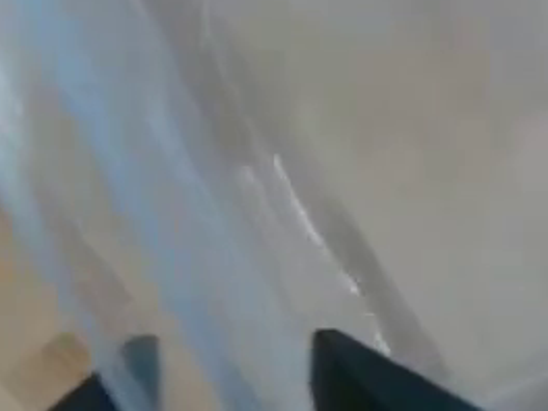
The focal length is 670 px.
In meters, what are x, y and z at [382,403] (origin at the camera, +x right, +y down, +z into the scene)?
(0.012, 0.023, 0.079)

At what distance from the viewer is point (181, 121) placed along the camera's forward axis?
0.21 m

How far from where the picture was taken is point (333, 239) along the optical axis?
0.24m

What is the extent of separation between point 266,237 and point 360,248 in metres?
0.03

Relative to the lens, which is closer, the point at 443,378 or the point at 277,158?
the point at 277,158

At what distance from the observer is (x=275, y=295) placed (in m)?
0.24

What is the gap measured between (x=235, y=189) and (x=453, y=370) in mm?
112

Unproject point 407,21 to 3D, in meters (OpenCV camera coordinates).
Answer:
(0.041, -0.057, 0.222)

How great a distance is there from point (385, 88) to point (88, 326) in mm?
127

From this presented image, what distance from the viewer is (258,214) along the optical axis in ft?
0.74

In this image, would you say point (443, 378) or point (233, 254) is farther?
point (443, 378)

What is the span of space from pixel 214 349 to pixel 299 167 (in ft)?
0.23

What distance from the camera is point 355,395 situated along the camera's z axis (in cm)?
8.5

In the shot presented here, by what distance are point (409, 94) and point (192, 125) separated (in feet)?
0.23

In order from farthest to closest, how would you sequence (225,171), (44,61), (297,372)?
(297,372) > (225,171) > (44,61)

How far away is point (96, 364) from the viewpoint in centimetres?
23.0

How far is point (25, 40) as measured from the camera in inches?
7.74

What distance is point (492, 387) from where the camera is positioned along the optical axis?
26.7cm

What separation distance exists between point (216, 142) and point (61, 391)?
10.4 cm

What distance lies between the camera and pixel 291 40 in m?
0.21

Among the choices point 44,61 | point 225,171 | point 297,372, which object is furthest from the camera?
point 297,372

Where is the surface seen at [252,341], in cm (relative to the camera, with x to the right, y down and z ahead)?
(-0.8, 4.8, 23.8)

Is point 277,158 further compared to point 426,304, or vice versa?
point 426,304
